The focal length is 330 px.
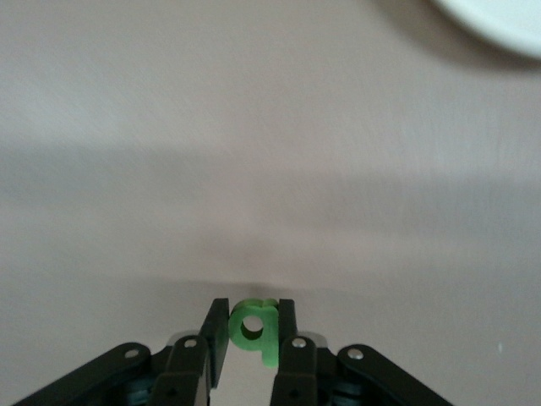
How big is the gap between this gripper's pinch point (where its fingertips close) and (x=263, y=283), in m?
0.027

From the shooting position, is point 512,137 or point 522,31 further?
point 512,137

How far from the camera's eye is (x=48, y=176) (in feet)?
0.570

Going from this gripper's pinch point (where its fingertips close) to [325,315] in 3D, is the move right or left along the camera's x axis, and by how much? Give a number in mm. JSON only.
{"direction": "right", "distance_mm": 40}

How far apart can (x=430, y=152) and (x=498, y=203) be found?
0.155ft

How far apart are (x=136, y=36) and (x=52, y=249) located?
0.401ft

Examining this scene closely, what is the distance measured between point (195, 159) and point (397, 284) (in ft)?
0.427

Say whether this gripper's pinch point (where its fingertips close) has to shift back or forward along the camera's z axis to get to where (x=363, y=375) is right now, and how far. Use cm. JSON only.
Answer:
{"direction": "back", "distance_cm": 6.5}

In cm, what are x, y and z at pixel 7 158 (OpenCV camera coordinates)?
(-14.1, -2.6, 17.2)

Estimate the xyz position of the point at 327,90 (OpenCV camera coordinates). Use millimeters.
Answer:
(28, -60, 168)

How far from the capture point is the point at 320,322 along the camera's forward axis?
0.608 feet

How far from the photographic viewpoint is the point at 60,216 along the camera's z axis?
0.177 metres

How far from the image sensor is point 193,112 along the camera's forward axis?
6.67 inches

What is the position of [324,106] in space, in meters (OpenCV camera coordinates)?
(0.026, -0.051, 0.169)

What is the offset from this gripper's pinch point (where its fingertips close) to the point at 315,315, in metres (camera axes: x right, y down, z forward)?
(0.034, -0.001, 0.021)

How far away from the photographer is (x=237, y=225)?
0.583 feet

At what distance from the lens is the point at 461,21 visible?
159mm

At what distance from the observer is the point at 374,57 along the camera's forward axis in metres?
0.166

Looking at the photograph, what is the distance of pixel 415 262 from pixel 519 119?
92 millimetres

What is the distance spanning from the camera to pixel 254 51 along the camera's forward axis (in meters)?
0.165

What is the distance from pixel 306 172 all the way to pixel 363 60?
64 millimetres

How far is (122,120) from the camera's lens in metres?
0.170

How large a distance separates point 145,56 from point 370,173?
13.1cm
